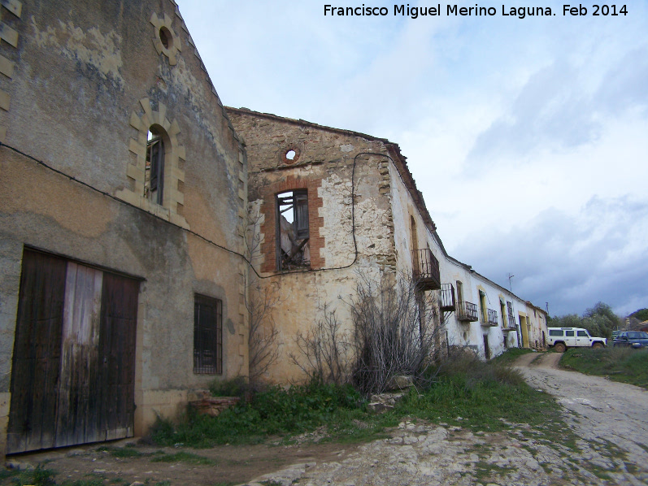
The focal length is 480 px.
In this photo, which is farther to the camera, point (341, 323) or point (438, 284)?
point (438, 284)

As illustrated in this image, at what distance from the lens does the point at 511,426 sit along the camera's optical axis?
7.01m

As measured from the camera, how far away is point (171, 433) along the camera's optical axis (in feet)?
22.1

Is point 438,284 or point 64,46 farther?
point 438,284

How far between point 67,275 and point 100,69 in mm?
2941

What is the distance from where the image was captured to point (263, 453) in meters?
6.05

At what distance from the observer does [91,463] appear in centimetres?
506

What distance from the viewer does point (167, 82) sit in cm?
821

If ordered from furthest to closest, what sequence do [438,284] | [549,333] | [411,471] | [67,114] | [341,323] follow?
1. [549,333]
2. [438,284]
3. [341,323]
4. [67,114]
5. [411,471]

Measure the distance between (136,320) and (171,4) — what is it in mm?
5684

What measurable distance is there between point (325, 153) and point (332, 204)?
4.37 ft

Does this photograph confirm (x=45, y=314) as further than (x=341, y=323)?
No

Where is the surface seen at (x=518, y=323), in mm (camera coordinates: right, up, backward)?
(13609, -5607, -33863)

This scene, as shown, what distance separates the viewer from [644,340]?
22.2 m

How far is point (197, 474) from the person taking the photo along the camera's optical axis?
4.89 metres

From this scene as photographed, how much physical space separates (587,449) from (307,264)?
6970 mm

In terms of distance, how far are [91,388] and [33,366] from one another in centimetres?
91

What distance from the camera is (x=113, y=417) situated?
246 inches

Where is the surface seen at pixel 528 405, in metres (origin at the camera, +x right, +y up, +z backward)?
(3.73, -2.96, -8.79)

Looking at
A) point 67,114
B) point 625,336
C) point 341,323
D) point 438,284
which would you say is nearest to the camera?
point 67,114

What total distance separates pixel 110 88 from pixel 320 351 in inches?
254

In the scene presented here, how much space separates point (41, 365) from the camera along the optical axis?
534cm

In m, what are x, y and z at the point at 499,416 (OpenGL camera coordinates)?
(2.80, -2.76, -7.70)
